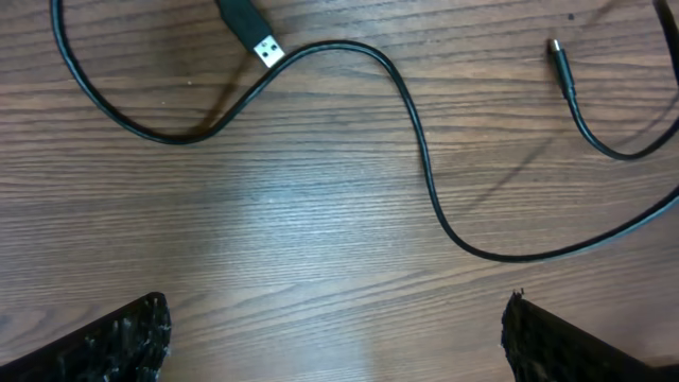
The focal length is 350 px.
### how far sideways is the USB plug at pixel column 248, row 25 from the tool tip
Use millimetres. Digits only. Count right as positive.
-45

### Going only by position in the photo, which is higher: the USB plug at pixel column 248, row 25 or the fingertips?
the USB plug at pixel column 248, row 25

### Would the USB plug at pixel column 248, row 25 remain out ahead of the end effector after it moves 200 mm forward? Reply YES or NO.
NO

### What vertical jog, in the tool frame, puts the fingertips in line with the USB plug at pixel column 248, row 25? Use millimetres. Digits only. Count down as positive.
-71

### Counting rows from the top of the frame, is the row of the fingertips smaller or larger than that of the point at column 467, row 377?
smaller

